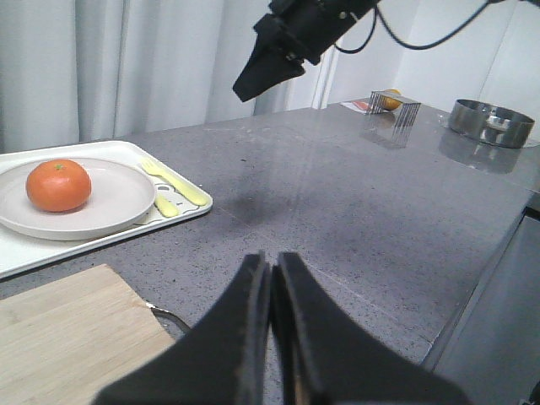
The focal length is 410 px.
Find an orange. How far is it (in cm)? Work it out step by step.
Pixel: (58, 185)
Edge pixels: (59, 159), (59, 212)
Size in pixels = 212 - 159 = 53 px
Physical size ≈ 6.6 cm
Distance = focal length × physical size / size in pixels = 410 × 6.6 / 53 = 51.1 cm
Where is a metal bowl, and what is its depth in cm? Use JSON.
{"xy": [491, 122], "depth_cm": 125.8}
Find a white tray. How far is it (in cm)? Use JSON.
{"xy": [102, 240], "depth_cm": 47.5}
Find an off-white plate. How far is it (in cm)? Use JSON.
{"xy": [127, 203], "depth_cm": 57.7}
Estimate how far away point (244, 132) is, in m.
0.949
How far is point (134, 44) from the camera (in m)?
0.736
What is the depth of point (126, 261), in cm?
47.1
